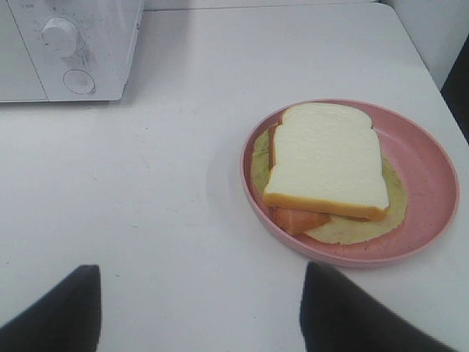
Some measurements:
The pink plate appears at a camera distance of 44.0 centimetres.
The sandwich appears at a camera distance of 38.1 centimetres.
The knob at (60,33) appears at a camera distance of 43.5 centimetres.
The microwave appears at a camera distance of 47.0 centimetres.
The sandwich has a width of 12.3 centimetres.
